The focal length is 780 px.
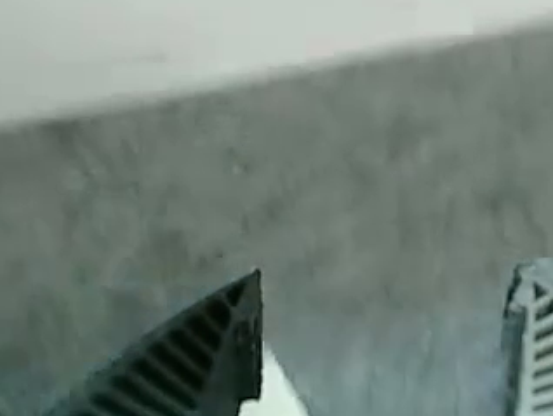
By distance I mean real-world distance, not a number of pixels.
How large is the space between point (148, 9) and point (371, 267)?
11.2 centimetres

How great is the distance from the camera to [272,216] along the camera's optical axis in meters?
0.263

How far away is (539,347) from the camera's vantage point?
0.335 feet

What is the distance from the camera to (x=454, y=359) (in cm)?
23.3

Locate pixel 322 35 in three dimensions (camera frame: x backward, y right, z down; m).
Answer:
(-0.279, 0.017, -0.062)

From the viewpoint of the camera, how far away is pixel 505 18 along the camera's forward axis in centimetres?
28.5

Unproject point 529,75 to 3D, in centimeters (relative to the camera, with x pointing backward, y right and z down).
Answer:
(-27.6, 9.0, -4.7)

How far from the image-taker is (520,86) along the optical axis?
27.4 cm

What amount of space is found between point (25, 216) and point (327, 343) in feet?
0.374

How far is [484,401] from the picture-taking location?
227mm

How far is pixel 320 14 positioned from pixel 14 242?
0.427ft

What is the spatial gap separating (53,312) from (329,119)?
0.371 feet

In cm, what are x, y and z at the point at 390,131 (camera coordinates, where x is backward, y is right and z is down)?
(-27.2, 4.0, -2.7)

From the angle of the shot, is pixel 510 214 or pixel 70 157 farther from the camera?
pixel 70 157

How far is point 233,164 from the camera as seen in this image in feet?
0.898

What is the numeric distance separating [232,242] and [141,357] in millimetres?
155

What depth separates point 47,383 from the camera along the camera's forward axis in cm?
24.5

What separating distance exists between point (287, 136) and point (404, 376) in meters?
0.093

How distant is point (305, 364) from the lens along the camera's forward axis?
0.781 ft
